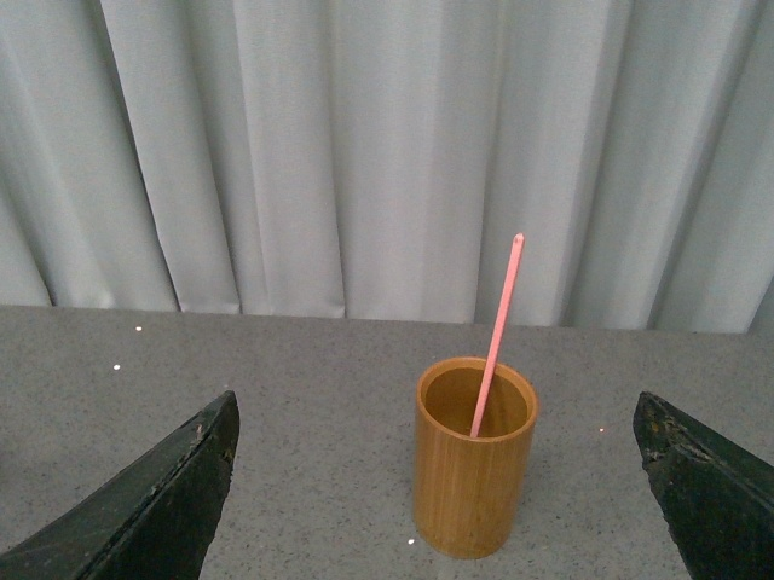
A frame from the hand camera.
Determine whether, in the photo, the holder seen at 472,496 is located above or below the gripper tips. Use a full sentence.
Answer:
The holder seen at 472,496 appears below the gripper tips in the photo.
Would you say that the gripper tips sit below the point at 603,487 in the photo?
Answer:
No.
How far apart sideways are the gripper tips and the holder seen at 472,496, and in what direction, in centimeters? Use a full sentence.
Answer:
Centering the tool tip on the holder seen at 472,496 calls for a sideways translation of 4.9 centimeters right.
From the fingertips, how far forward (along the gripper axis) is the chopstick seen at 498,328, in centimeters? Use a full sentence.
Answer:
In the gripper's forward direction, the gap from the tips to the chopstick seen at 498,328 measures 20.9 centimeters.
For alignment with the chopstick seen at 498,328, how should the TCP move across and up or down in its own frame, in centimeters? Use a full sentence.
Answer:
The alignment correction needed for the chopstick seen at 498,328 in gripper coordinates is 7.1 centimeters right and 12.1 centimeters down.
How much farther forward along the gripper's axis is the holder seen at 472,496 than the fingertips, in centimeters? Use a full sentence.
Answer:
In the pointing direction, the distance still to close between the jaws and the holder seen at 472,496 is 13.5 centimeters.
